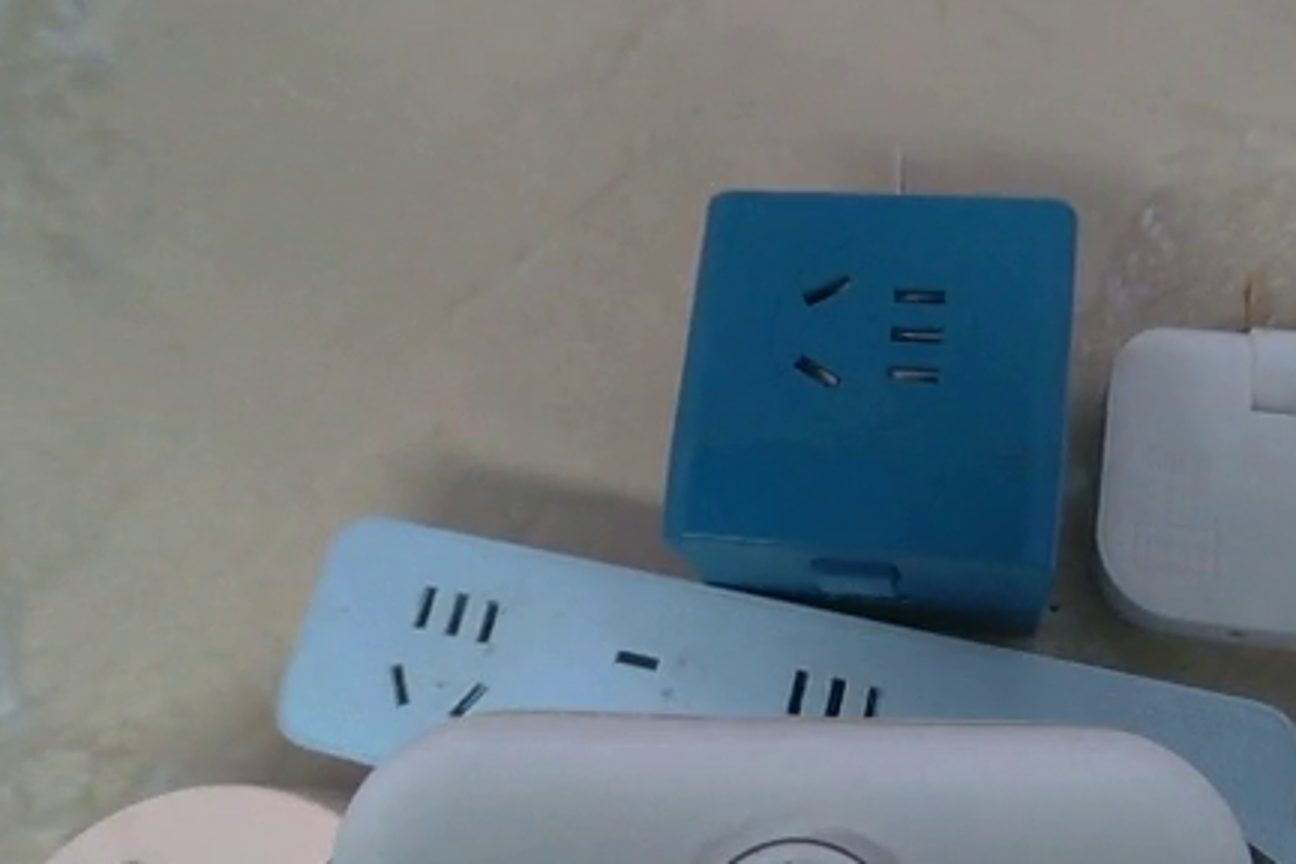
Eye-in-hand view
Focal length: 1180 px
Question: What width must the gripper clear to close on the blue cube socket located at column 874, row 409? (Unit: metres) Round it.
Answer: 0.06 metres.

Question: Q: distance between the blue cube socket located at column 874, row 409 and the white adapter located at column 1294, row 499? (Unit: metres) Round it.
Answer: 0.08 metres.

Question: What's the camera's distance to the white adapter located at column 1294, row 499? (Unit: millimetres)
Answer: 203 millimetres.

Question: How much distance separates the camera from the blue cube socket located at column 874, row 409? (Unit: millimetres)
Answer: 174 millimetres.

